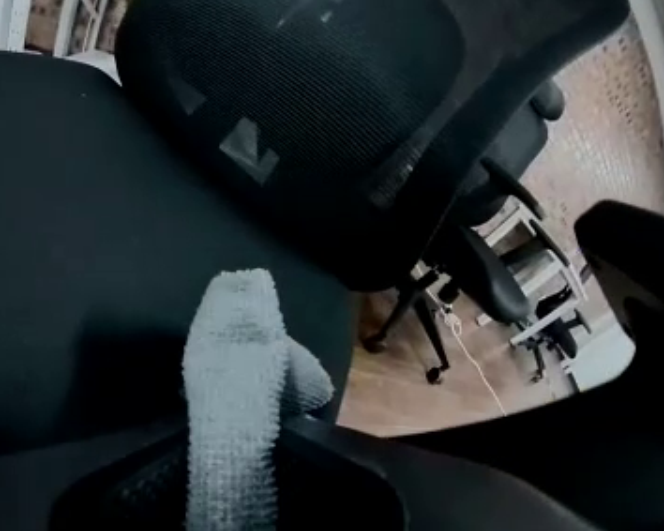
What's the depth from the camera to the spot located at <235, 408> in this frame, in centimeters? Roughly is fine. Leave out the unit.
7
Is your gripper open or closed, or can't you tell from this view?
I can't tell for certain, because no gripper jaws can be clearly made out in this view.
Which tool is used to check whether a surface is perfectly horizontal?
A spirit level
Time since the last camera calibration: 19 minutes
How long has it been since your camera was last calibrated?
It has been 19 minutes since the last camera calibration.
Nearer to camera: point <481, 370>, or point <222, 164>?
point <222, 164>
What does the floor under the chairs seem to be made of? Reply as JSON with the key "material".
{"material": "wood"}
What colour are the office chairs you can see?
Black
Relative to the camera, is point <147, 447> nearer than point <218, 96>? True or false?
true
